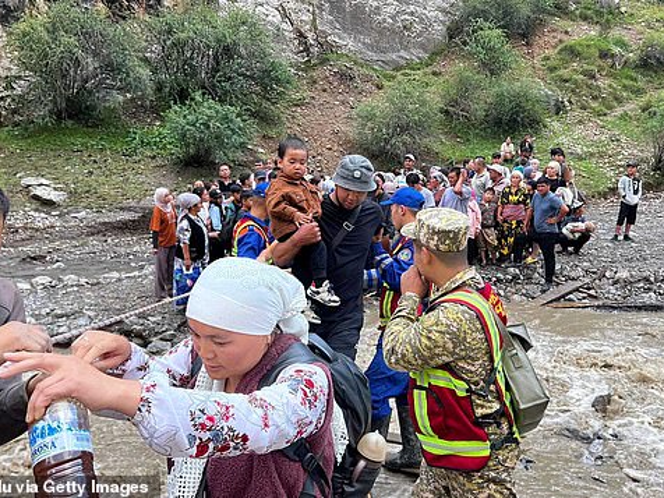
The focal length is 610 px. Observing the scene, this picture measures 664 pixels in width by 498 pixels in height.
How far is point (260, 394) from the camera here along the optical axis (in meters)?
1.56

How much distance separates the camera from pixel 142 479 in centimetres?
322

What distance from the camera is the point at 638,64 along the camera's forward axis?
87.4ft

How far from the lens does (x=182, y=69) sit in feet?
62.7

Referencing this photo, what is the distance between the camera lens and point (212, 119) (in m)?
16.2

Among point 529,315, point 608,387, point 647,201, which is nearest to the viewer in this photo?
point 608,387

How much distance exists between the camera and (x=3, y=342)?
1603 millimetres

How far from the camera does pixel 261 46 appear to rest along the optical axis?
19.7 metres

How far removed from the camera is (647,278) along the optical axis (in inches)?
382

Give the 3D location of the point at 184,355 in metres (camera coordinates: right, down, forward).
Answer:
(-0.48, 0.35, 2.02)

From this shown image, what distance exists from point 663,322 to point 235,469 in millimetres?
8067

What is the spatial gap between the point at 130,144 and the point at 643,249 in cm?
1310

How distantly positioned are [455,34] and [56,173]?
19493mm

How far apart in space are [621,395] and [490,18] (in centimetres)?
2537

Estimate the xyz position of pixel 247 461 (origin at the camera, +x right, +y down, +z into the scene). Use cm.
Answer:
(-24, 61, 175)

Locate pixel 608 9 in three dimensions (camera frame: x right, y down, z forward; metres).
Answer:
(14.38, -12.46, 30.71)

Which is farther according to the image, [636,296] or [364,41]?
[364,41]

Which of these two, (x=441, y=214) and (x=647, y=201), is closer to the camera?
(x=441, y=214)

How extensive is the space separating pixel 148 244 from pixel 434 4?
70.2 ft

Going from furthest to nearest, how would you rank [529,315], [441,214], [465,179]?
[465,179] → [529,315] → [441,214]

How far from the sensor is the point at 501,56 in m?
24.8

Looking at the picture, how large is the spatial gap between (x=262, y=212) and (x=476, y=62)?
75.4 ft
